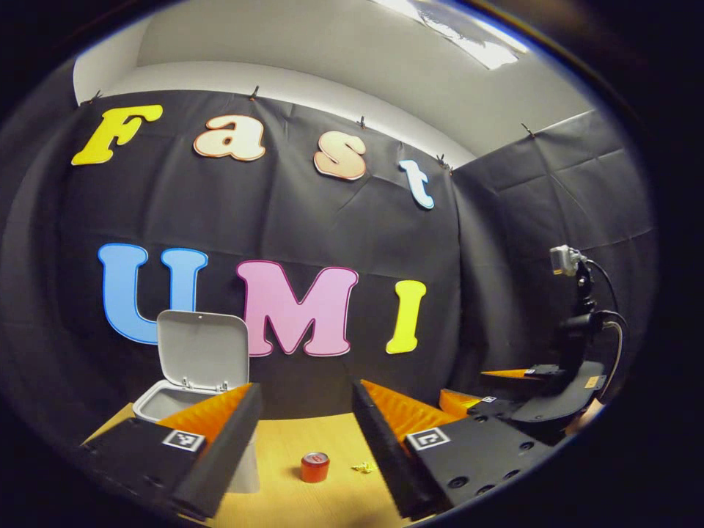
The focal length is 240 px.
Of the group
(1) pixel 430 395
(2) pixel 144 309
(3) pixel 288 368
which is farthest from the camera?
(1) pixel 430 395

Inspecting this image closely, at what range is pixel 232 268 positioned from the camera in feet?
1.874

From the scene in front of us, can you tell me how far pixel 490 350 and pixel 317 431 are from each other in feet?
2.464

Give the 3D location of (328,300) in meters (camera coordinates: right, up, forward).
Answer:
(-0.066, -0.121, 0.677)

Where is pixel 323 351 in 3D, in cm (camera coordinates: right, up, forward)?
(-8.0, -30.4, 66.7)

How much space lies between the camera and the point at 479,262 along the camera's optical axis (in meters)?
0.934

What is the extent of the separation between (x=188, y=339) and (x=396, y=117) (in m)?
2.559

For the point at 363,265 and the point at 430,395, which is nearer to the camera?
the point at 363,265

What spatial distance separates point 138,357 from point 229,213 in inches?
22.58

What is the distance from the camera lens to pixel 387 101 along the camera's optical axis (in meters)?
2.025

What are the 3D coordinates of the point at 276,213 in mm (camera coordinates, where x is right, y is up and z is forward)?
(-215, 172, 644)

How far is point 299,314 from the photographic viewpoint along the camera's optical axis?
2.101 feet

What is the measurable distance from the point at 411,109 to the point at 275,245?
2.663 m

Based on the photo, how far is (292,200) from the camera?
672mm

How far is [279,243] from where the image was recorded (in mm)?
637

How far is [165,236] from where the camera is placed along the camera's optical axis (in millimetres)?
484

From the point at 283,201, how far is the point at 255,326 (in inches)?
16.77

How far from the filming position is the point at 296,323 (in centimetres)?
63.6

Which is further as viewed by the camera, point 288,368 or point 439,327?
point 439,327

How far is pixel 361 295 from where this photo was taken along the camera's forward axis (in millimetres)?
739

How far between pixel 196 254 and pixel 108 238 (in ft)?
0.988

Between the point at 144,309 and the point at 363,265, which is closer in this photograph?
the point at 144,309

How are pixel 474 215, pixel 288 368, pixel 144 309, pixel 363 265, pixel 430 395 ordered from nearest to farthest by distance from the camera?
pixel 144 309
pixel 288 368
pixel 363 265
pixel 430 395
pixel 474 215
